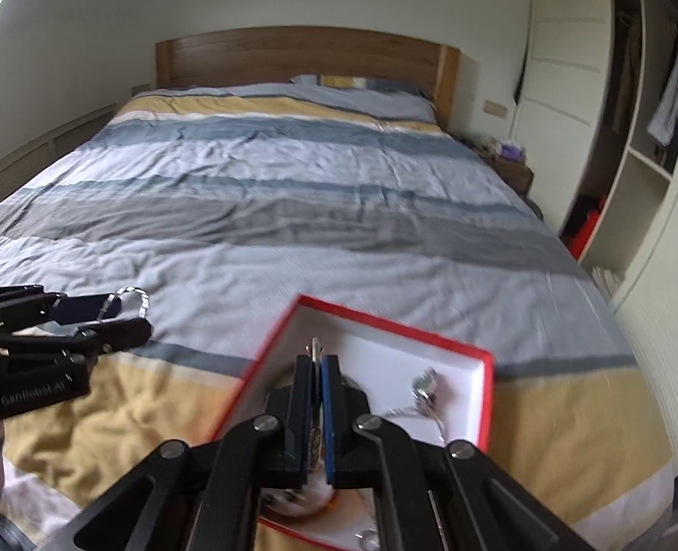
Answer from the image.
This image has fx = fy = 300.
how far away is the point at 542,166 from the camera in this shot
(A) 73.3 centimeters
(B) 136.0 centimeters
B
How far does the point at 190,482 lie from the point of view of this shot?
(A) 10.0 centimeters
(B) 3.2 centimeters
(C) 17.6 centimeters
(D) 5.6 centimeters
D
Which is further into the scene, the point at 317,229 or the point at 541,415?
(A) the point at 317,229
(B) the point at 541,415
A
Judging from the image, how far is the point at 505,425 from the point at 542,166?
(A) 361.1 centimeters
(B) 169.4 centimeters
B
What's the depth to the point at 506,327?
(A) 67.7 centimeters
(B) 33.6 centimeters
B
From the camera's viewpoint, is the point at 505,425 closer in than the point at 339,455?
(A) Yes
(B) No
B
